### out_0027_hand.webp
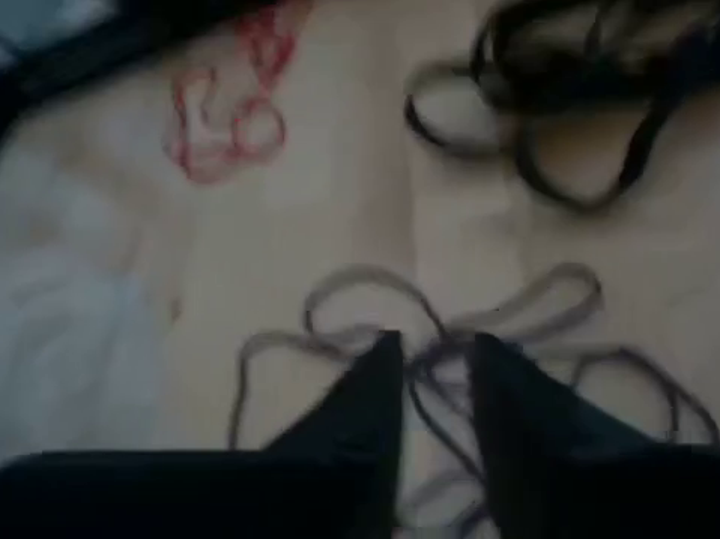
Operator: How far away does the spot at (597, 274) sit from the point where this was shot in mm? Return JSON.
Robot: {"estimate_mm": 179}
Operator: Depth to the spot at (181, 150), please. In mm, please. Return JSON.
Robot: {"estimate_mm": 330}
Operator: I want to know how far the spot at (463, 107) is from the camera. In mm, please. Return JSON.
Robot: {"estimate_mm": 238}
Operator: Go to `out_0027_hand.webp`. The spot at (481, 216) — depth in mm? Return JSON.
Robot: {"estimate_mm": 211}
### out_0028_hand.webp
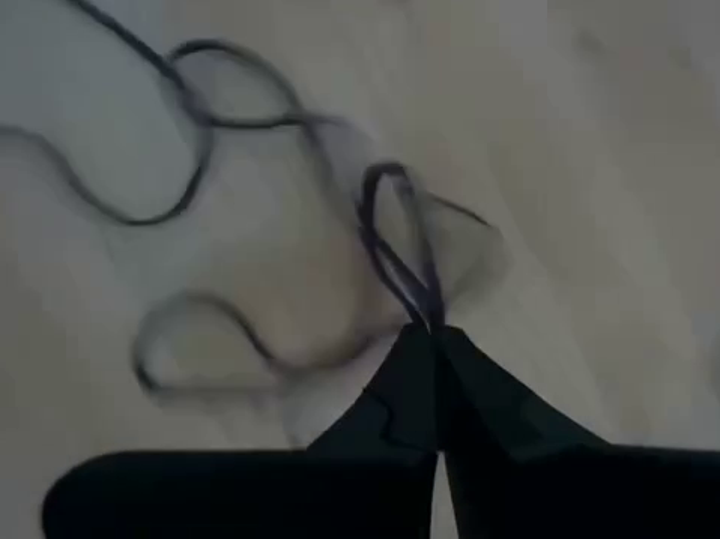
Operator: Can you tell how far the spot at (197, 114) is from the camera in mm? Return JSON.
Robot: {"estimate_mm": 159}
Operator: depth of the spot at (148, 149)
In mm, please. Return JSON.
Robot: {"estimate_mm": 160}
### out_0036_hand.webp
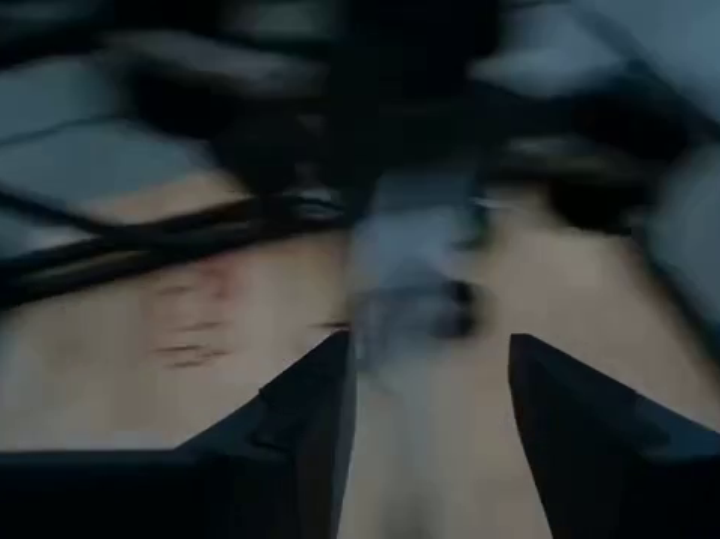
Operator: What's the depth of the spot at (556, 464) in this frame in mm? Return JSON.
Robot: {"estimate_mm": 79}
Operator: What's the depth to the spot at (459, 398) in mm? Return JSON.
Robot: {"estimate_mm": 430}
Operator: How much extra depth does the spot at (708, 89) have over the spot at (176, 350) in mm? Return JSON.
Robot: {"estimate_mm": 1220}
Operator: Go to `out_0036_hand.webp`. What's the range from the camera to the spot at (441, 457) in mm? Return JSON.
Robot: {"estimate_mm": 401}
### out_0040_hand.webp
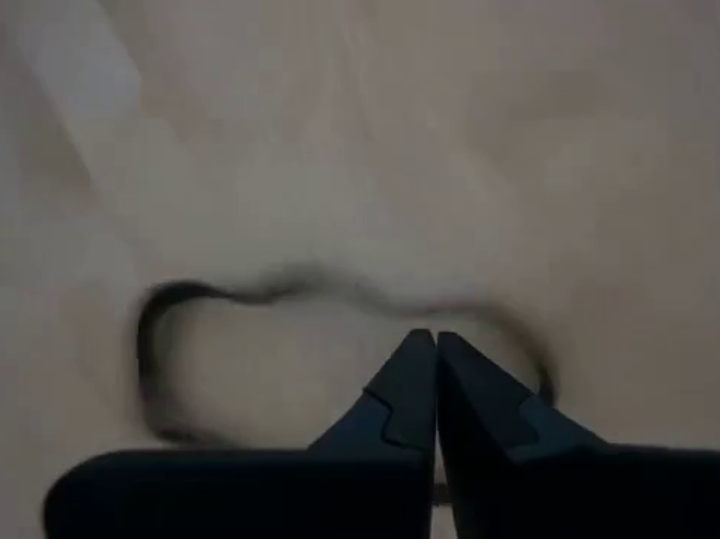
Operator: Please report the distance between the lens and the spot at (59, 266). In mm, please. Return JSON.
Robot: {"estimate_mm": 208}
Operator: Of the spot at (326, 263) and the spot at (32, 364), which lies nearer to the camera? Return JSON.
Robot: {"estimate": "spot at (326, 263)"}
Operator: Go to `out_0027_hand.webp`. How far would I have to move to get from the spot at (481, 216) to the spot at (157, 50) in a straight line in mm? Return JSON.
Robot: {"estimate_mm": 330}
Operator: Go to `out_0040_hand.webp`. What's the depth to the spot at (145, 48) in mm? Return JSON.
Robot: {"estimate_mm": 204}
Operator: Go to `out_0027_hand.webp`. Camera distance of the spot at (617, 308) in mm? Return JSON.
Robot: {"estimate_mm": 171}
